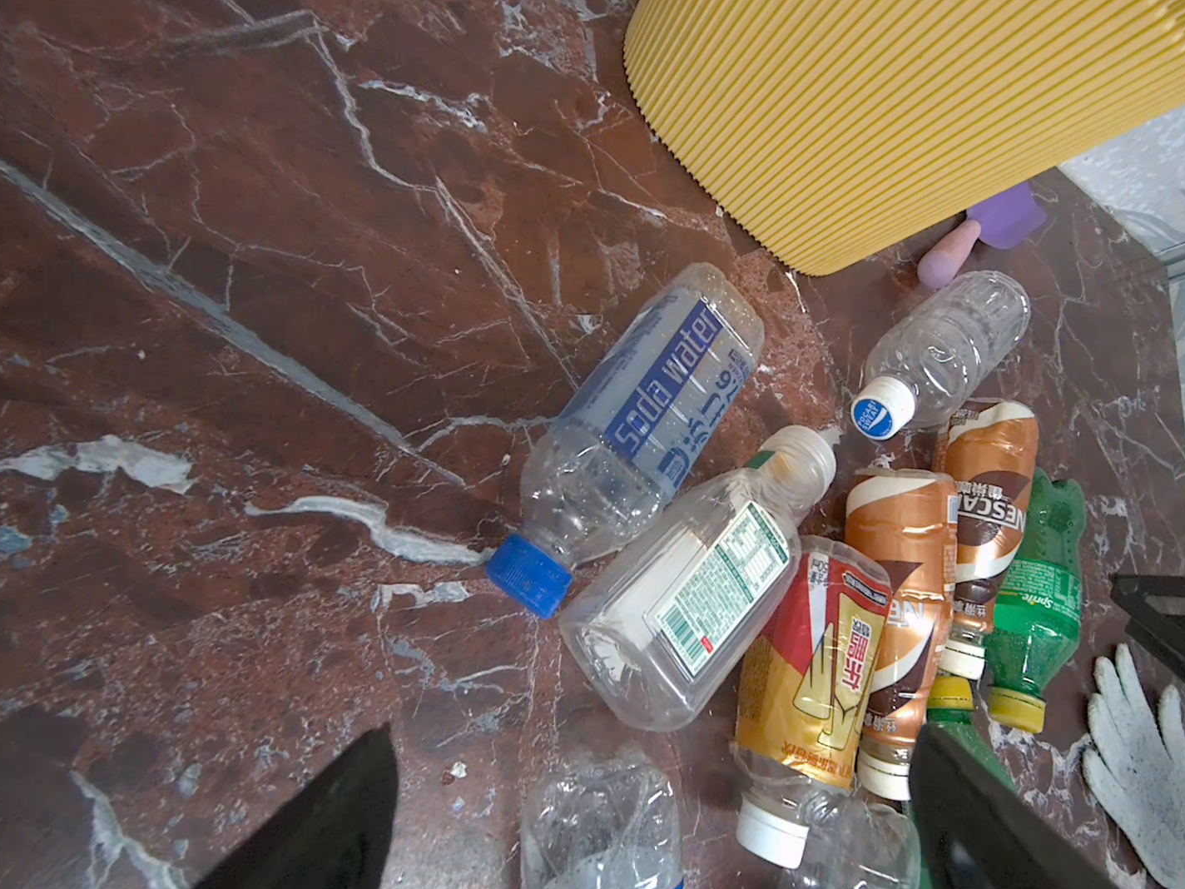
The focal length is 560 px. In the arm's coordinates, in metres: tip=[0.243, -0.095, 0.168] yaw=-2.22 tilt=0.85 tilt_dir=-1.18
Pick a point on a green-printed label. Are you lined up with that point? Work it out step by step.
Green-printed label: at (1046, 585)
Where the gripper would land if it went straight down: (450, 663)
Gap right in the image: about 0.350 m
Gap up in the image: about 0.026 m
Image right, in the arm's axes = (cos(yaw), sin(yaw)) = (cos(-2.22), sin(-2.22)) = (-0.605, -0.797)
Image up, in the arm's axes = (-sin(yaw), cos(yaw)) = (0.797, -0.605)
Move = gap right * image right + gap up * image up = 0.350 * (-0.605, -0.797) + 0.026 * (0.797, -0.605) = (-0.191, -0.295) m
New position = tip + move = (0.243, -0.095) + (-0.191, -0.295) = (0.052, -0.390) m
Length of the move = sqrt((-0.191)^2 + (-0.295)^2) = 0.351 m
Lined up (within 0.02 m)? 0.351 >= 0.02, so no
